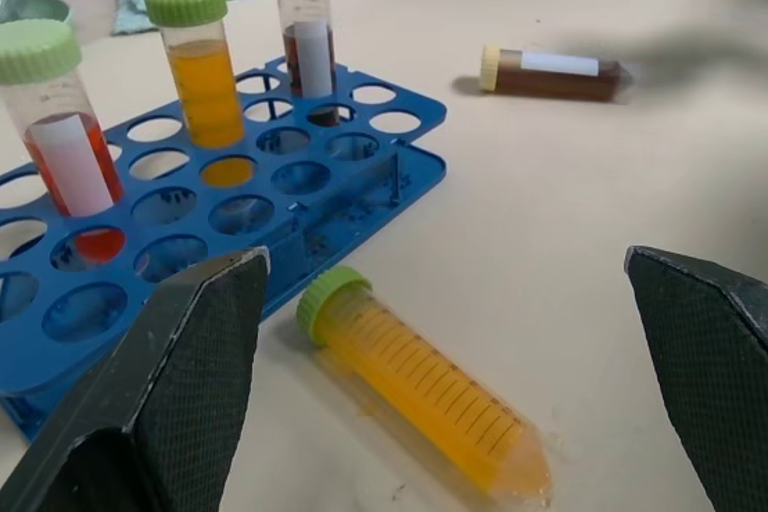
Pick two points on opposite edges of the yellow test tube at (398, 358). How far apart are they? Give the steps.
True span ≈ 11.4 cm
Endpoints: (319, 278), (545, 507)
Span in the image = √((545 − 319)² + (507 − 278)²) = 322 px
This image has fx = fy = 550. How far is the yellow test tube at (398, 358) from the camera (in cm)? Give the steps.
Depth = focal length × true span ÷ span in the image = 550 × 11.4 ÷ 322 = 19.5 cm
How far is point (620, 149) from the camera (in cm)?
35.0
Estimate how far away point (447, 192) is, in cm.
31.7
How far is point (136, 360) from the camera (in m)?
0.06
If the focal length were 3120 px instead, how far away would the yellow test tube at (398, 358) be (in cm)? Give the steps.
Depth = focal length × true span ÷ span in the image = 3120 × 11.4 ÷ 322 = 110.5 cm
